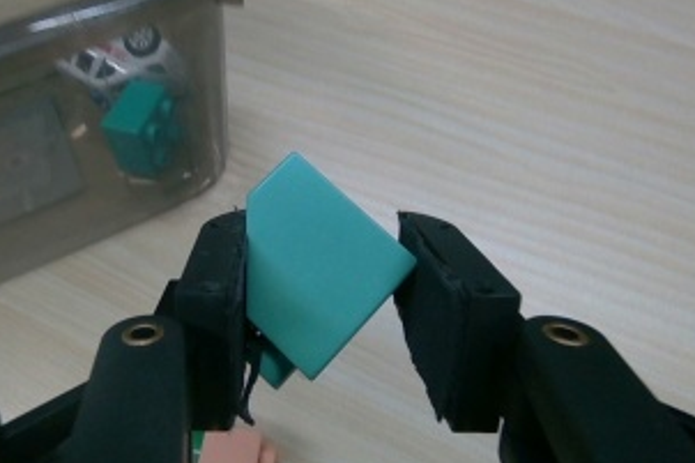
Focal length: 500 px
| breadth of the teal block @ (318, 263) | 1.1 inches. |
| the teal block @ (318, 263) camera range | 3.6 inches. |
